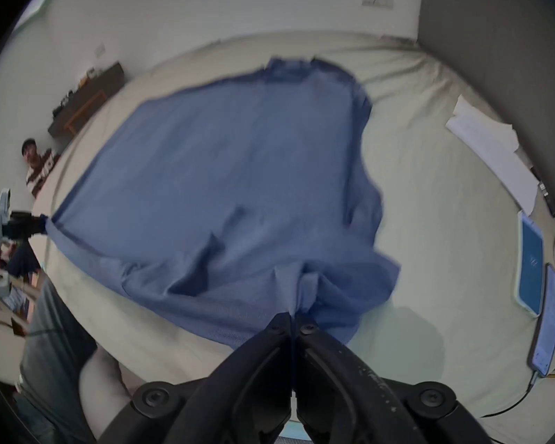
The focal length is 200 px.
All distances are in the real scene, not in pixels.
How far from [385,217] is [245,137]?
22.0 centimetres

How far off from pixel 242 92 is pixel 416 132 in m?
0.345

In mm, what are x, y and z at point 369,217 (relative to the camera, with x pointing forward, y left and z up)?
(178, -89, 5)

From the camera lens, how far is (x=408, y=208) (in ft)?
0.579

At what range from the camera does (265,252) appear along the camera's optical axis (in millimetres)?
176

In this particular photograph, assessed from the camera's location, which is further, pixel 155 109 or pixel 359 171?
pixel 155 109

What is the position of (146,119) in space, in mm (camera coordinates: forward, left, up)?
(413, 356, 272)

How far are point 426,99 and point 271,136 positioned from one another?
34.2 centimetres

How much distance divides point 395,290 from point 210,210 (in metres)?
0.207

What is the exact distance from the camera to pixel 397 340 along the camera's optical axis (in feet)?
0.406

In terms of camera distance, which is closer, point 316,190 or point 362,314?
point 362,314

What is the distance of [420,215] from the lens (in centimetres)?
17.0

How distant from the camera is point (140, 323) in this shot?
173 millimetres

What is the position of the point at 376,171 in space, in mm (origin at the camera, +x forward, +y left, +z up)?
(205, -114, 59)

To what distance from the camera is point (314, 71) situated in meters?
0.346

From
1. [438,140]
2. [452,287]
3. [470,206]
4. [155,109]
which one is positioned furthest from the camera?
[155,109]

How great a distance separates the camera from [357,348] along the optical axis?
129 mm

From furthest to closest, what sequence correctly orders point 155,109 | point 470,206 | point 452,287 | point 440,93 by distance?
point 155,109
point 440,93
point 470,206
point 452,287

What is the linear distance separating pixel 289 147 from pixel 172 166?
18.1cm

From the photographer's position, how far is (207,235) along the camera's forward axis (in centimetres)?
19.2

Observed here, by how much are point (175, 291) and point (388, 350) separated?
194 millimetres

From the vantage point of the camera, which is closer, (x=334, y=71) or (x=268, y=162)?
(x=268, y=162)

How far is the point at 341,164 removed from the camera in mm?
215
